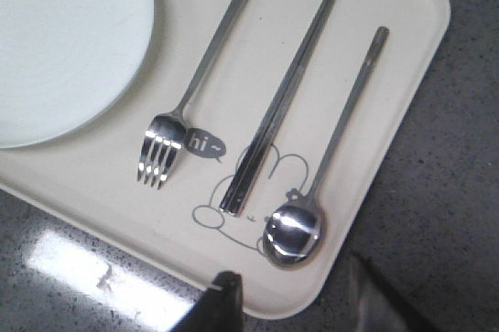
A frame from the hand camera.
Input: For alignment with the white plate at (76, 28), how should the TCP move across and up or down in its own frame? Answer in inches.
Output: Left 6.0 in, up 2.3 in.
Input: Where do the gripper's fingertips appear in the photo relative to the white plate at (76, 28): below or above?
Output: Below.
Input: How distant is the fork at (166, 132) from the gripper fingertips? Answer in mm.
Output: 204 mm.
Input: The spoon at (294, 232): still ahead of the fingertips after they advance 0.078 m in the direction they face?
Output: Yes.
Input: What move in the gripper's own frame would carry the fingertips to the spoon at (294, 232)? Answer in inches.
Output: Left 0.1 in, down 2.5 in, forward 6.3 in.
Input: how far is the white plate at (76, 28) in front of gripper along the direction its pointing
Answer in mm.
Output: 234 mm.
